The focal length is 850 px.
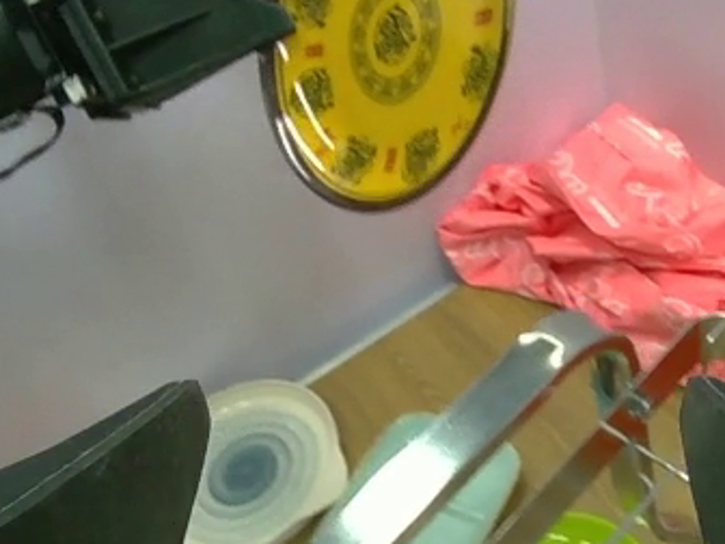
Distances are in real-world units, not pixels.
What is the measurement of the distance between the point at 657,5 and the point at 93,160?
51.2cm

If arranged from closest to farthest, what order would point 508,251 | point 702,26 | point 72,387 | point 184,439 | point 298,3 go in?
1. point 184,439
2. point 298,3
3. point 702,26
4. point 72,387
5. point 508,251

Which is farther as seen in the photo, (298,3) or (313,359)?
(313,359)

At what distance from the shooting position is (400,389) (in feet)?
2.70

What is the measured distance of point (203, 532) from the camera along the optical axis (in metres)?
0.76

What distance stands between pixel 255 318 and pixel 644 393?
22.96 inches

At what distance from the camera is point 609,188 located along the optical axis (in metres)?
0.74

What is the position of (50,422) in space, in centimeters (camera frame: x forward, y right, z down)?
(80.4, -28.0, 13.6)

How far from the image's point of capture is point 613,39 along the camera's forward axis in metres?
0.85

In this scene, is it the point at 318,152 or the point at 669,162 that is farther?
the point at 669,162

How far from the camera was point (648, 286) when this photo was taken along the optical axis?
0.73m

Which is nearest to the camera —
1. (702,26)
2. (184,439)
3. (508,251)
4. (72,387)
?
(184,439)

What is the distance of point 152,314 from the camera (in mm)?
795

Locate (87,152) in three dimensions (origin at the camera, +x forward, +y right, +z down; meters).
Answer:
(0.690, -0.211, -0.093)

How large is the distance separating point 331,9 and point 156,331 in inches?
19.54

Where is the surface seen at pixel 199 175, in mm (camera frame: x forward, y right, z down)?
(744, -136, -81)

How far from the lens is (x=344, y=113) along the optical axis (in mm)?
382

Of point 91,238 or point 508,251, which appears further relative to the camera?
point 508,251

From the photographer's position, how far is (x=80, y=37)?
381 mm

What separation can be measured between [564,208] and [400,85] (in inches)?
18.43

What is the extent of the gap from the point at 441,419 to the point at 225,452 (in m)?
0.58

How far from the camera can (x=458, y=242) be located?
879 millimetres

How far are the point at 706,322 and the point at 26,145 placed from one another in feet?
1.73
